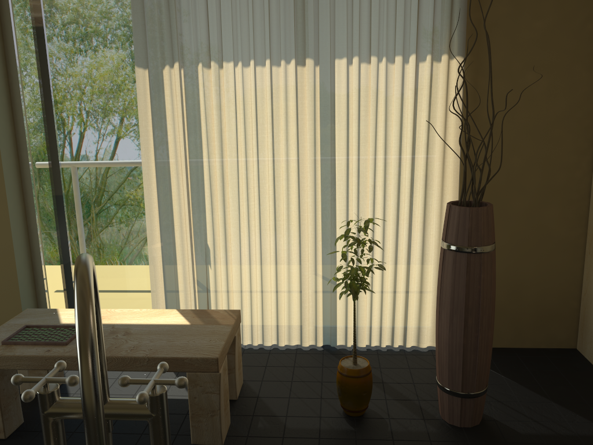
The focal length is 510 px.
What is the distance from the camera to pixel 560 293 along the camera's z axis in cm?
288

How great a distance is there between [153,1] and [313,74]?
92 centimetres

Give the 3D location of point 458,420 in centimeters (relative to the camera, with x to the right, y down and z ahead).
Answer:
(70, 89, 223)

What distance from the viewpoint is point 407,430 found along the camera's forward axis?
2.23m

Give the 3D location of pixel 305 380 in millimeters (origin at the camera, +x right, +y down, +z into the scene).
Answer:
(46, 859, 2655)

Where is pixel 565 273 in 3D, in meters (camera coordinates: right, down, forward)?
(1.50, 0.33, 2.86)

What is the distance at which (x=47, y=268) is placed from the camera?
3.26 metres

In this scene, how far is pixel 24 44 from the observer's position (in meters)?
2.99

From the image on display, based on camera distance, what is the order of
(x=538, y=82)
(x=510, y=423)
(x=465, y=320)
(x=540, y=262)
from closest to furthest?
1. (x=465, y=320)
2. (x=510, y=423)
3. (x=538, y=82)
4. (x=540, y=262)

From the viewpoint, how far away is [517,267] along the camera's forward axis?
287 cm

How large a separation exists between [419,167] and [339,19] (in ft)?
2.87

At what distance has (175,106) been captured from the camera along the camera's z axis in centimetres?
279

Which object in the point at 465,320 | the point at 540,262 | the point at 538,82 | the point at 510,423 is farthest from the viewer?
the point at 540,262

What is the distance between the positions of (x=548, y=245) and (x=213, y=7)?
7.27 ft

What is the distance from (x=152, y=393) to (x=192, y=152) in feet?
7.28

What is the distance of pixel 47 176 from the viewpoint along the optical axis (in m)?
3.14

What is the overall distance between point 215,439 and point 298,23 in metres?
2.02

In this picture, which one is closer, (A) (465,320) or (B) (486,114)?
(A) (465,320)

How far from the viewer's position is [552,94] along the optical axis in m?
2.68

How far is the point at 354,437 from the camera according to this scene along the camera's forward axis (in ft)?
7.18

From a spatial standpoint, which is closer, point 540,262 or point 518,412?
point 518,412

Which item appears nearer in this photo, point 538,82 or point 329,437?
point 329,437

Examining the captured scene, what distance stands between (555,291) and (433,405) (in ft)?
3.45
